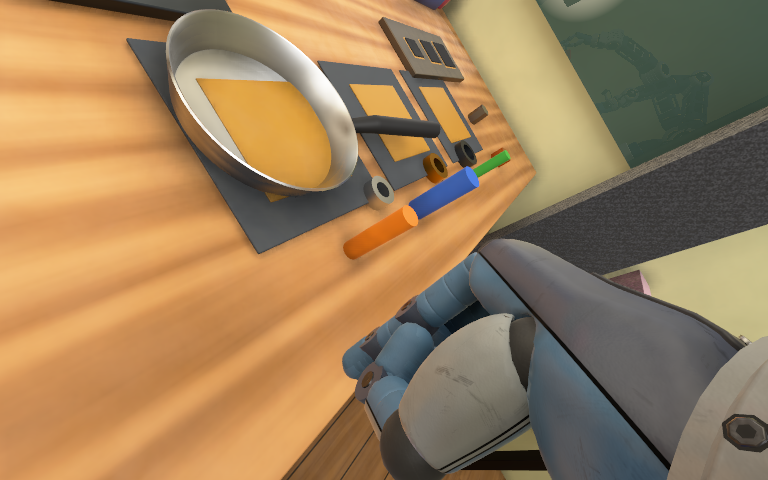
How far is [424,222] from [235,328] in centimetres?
29.4

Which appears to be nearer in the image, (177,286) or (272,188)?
(177,286)

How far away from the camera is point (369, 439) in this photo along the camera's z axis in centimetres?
114.2

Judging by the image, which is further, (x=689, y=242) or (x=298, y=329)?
(x=689, y=242)

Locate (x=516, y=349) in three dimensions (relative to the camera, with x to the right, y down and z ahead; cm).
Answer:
(2.8, 2.3, 7.4)

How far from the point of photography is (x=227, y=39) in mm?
321

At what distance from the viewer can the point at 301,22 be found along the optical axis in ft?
1.483

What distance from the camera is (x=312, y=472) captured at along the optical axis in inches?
38.20

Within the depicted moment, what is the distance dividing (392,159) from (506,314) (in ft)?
1.338

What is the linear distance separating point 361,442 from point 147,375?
1090 millimetres

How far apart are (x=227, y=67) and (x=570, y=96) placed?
94.9 cm

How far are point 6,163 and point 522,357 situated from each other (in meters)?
0.265

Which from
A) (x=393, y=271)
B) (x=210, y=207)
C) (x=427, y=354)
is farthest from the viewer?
(x=393, y=271)

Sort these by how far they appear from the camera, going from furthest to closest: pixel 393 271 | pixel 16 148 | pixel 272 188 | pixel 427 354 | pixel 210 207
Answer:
pixel 393 271 → pixel 272 188 → pixel 210 207 → pixel 16 148 → pixel 427 354

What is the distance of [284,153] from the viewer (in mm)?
327

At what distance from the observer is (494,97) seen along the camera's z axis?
3.471 feet

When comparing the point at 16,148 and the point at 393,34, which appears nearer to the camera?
the point at 16,148

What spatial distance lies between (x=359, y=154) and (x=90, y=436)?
1.130 ft

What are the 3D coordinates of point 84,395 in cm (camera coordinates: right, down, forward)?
(-14.8, 7.7, 17.2)

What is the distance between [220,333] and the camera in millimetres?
228

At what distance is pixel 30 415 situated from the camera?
0.157m

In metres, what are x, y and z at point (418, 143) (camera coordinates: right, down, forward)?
(0.054, -0.150, 0.542)

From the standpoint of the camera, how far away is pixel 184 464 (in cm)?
18.8
